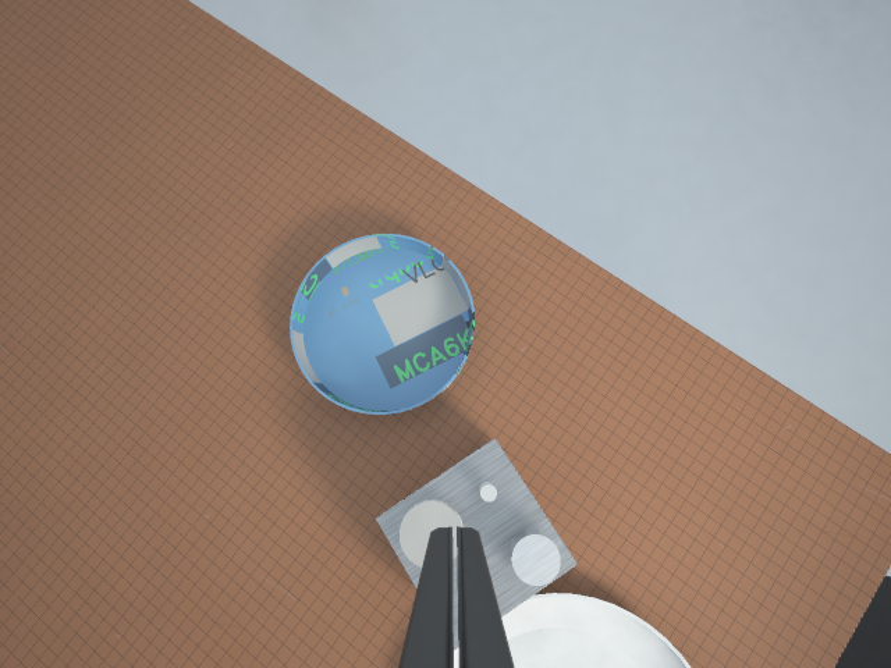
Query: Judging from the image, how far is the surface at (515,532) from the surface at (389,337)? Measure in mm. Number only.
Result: 183
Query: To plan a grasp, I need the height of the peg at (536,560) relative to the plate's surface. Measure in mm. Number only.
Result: 20
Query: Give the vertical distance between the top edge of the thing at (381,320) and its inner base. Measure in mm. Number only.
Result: 20
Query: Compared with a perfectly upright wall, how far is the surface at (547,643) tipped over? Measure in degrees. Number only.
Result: 90
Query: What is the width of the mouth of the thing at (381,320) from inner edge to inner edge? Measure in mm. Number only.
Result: 145
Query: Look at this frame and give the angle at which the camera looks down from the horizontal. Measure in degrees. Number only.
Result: 77
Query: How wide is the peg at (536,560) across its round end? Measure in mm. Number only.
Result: 30
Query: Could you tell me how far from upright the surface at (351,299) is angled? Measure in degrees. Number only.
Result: 90
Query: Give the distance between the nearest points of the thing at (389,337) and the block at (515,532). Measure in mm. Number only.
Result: 51
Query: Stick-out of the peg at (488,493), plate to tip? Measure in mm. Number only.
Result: 37
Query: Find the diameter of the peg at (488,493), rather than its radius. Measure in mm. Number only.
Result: 10
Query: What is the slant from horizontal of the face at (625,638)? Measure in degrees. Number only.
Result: 22
